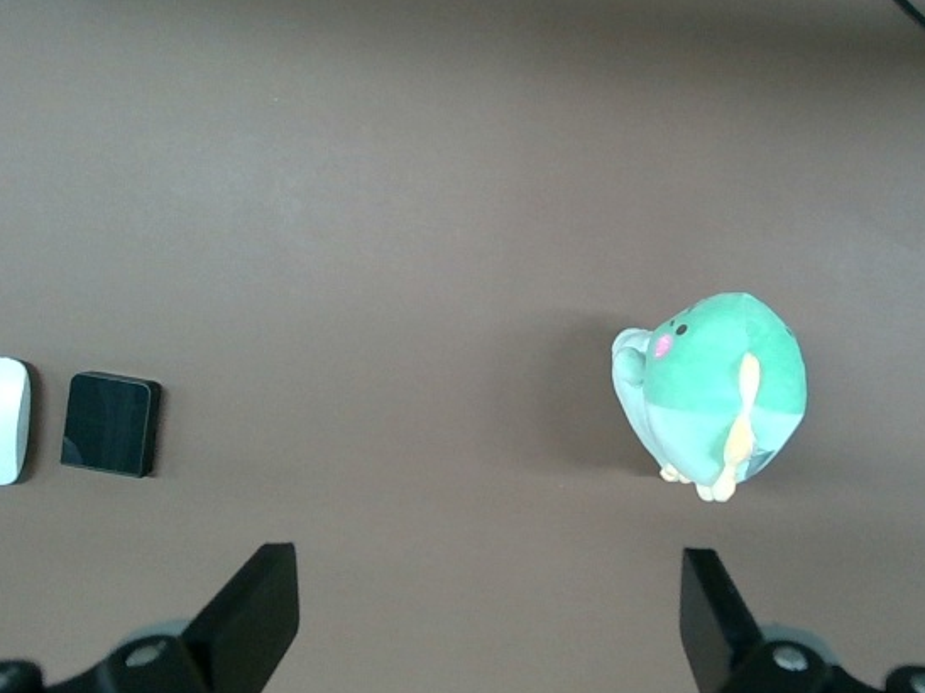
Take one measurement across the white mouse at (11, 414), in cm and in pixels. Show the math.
Real size ≈ 10.7 cm
Edge pixels: (11, 360), (11, 482)
Size in the image = 482 - 360 = 122 px
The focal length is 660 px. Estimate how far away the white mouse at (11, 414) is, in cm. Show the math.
Distance = focal length * real size / size in the image = 660 * 10.7 / 122 = 57.9 cm
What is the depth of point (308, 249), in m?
0.571
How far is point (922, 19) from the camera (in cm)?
55.4
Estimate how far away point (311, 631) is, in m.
0.582
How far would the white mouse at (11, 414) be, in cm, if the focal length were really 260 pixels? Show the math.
Distance = focal length * real size / size in the image = 260 * 10.7 / 122 = 22.8 cm
